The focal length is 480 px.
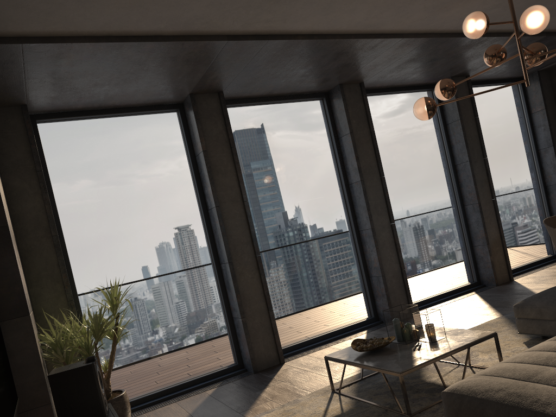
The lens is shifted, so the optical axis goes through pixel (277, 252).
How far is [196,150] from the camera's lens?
516cm

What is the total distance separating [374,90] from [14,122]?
433 cm

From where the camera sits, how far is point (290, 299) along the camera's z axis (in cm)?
565

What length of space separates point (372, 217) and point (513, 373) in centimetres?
361

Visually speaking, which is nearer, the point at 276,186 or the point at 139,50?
the point at 139,50

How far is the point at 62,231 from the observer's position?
15.1 feet

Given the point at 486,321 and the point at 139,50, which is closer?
the point at 139,50

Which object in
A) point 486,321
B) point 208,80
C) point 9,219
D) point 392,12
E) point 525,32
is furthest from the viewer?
point 486,321

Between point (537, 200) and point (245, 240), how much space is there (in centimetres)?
528

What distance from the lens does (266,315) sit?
17.1ft

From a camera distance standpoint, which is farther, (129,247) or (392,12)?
(129,247)

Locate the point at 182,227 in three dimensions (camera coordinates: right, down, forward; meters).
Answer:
(-1.03, -0.27, 5.14)

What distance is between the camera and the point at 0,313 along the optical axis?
3081 mm

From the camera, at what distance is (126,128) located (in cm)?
496

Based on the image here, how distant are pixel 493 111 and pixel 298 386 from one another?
561 cm

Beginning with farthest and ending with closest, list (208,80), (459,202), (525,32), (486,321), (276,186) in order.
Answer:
1. (459,202)
2. (276,186)
3. (486,321)
4. (208,80)
5. (525,32)

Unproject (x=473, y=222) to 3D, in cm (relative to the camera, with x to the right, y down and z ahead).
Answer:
(280, -43, 686)

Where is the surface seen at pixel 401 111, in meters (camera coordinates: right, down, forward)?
(1.71, -1.95, 6.63)

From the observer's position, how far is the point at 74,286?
4.59m

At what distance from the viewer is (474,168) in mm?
6791

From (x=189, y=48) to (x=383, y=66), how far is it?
2577 mm

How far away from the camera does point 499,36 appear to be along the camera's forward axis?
17.8 ft

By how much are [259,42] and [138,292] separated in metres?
2.66
